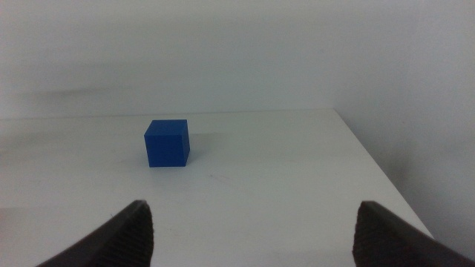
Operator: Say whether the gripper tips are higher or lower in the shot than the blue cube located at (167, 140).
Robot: lower
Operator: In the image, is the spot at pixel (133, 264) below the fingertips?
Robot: yes
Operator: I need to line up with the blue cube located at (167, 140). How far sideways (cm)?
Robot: left: 10.1 cm
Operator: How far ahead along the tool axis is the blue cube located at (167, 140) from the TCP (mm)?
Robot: 323 mm
